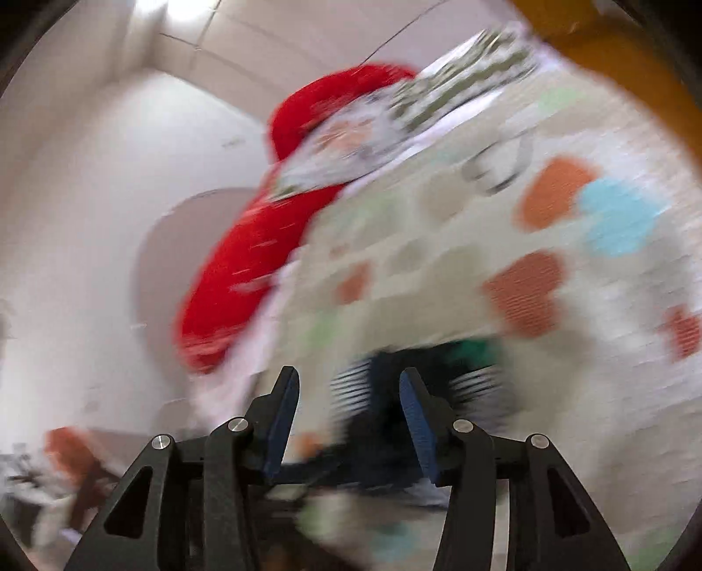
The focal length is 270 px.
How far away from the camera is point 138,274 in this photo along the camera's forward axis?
1.37m

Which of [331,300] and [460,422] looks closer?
[460,422]

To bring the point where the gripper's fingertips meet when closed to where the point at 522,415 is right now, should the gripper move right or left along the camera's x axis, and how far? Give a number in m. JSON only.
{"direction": "right", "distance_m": 0.135}

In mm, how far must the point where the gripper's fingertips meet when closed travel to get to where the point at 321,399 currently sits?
282

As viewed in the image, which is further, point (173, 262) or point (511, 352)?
point (173, 262)

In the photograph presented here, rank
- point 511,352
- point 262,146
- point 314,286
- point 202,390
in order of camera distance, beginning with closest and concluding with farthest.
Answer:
point 511,352 → point 314,286 → point 202,390 → point 262,146

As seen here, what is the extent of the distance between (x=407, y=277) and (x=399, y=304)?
0.131ft

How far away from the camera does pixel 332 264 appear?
568mm

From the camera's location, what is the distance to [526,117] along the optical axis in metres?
0.27

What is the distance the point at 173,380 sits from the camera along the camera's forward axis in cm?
138.9

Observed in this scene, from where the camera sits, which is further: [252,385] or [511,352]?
[252,385]

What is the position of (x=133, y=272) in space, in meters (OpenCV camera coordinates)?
(-1.390, -0.199, 1.346)

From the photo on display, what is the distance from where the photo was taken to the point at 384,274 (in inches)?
15.99

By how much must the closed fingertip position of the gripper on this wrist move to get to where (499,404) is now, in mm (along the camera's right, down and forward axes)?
(124, 47, 55)

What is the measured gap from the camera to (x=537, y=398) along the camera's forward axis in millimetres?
159

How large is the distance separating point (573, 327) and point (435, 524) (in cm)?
19.7

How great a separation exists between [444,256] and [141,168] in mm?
2227

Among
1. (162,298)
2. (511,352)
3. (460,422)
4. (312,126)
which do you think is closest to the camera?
(460,422)

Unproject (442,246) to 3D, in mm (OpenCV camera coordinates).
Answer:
(125, -73, 330)

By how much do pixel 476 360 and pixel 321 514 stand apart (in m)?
0.27

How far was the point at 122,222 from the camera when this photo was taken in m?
1.32

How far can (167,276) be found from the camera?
1489 millimetres

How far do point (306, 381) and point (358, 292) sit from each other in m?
0.18

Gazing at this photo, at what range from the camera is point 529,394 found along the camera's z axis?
0.545 ft

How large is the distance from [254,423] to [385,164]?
678mm

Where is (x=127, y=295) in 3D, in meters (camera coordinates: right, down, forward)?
(-1.403, -0.046, 1.304)

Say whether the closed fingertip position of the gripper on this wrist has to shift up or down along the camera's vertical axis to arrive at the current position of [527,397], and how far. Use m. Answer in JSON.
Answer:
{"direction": "down", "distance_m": 0.038}
